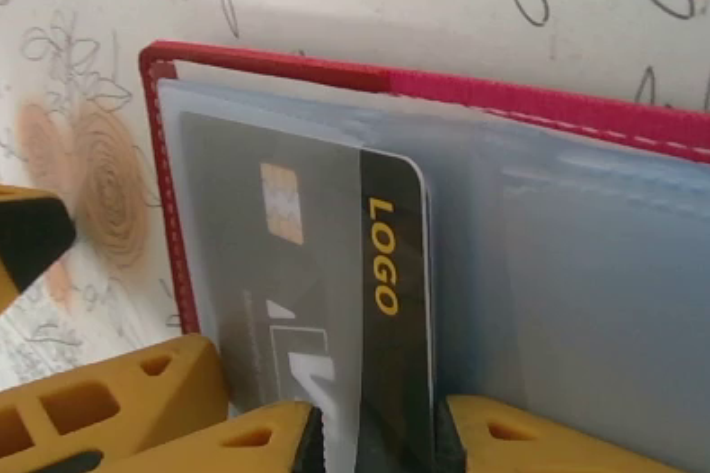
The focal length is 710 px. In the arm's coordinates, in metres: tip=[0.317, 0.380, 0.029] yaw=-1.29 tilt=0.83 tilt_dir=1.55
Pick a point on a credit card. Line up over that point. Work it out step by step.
Credit card: at (304, 231)
Where the gripper would land: (402, 422)
Offset right in the image ~ -0.018 m
Offset up in the image ~ 0.024 m
Image right, in the arm's axes = (cos(yaw), sin(yaw)) = (cos(-1.29), sin(-1.29)) = (0.277, -0.961)
Image up, in the arm's axes = (-sin(yaw), cos(yaw)) = (0.961, 0.277)
Move = offset right * image right + offset up * image up = -0.018 * (0.277, -0.961) + 0.024 * (0.961, 0.277) = (0.018, 0.024) m
Target = tip + move = (0.317, 0.380) + (0.018, 0.024) = (0.335, 0.404) m
Distance to move = sqrt(0.018**2 + 0.024**2) = 0.030 m
Lined up to begin with (within 0.02 m)? 0.030 >= 0.02, so no
